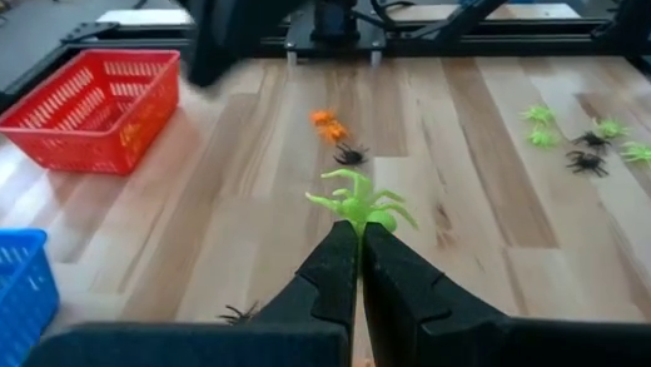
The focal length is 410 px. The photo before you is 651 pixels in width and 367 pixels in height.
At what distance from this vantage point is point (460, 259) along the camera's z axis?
291 mm

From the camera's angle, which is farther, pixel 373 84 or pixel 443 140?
pixel 373 84

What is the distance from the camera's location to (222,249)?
30.5cm

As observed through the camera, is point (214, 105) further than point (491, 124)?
Yes

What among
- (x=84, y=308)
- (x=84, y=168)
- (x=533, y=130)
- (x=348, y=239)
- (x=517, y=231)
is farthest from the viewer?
(x=533, y=130)

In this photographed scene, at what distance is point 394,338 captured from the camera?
2.86 inches

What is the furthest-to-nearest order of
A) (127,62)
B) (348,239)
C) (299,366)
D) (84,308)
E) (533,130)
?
(127,62) → (533,130) → (84,308) → (348,239) → (299,366)

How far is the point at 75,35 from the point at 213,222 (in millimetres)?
432

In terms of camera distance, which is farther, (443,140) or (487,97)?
(487,97)

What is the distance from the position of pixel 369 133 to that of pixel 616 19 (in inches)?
13.99

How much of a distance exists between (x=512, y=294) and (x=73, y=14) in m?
3.701

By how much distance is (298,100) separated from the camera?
454mm

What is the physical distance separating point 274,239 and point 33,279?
6.06 inches

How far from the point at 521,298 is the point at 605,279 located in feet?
0.205

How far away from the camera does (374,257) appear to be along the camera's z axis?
84 millimetres

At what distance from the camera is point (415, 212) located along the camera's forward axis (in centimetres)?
32.6

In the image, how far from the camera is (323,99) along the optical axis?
1.490ft

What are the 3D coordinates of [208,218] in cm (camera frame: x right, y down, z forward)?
(-9.5, 2.8, 33.0)

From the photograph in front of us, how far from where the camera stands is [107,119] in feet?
1.472

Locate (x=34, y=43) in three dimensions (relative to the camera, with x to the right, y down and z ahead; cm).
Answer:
(-196.1, -94.4, 266.9)

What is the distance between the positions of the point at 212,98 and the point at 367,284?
419 mm

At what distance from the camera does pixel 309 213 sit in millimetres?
329

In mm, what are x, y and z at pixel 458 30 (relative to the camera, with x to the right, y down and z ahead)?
(168, -192, 505)
